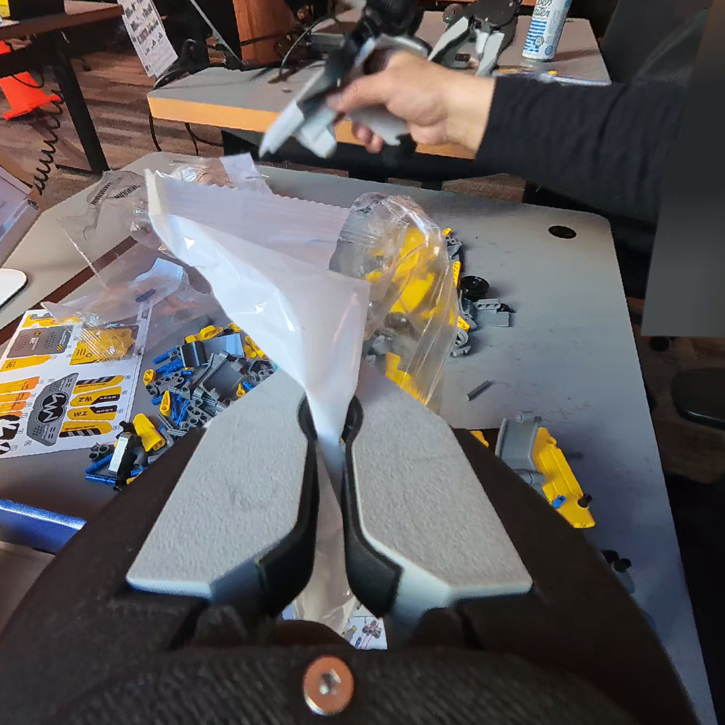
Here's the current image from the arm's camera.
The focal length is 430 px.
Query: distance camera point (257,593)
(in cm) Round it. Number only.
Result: 7
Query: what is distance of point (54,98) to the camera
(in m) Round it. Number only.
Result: 2.86
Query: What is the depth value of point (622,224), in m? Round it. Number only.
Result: 0.99
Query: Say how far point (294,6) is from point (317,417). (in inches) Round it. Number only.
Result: 162
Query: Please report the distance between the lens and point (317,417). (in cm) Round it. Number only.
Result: 10
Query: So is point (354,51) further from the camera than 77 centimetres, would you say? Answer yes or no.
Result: No
